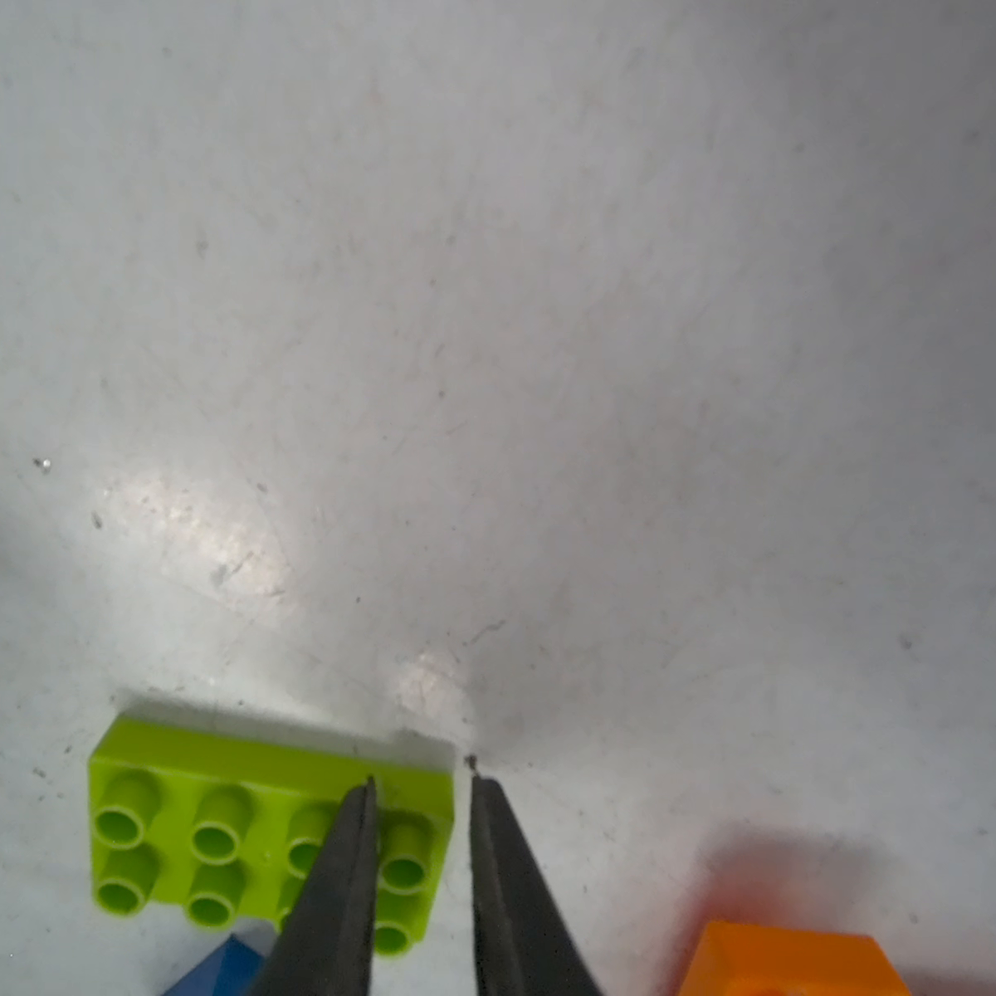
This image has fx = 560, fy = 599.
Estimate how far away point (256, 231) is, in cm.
7.5
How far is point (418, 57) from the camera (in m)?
0.069
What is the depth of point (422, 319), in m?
0.079
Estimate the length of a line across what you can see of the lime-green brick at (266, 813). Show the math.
Physical span ≈ 3.2 cm
Edges: (249, 915), (278, 746)
Span in pixels = sqrt((278 - 249)^2 + (915 - 746)^2) = 171 px
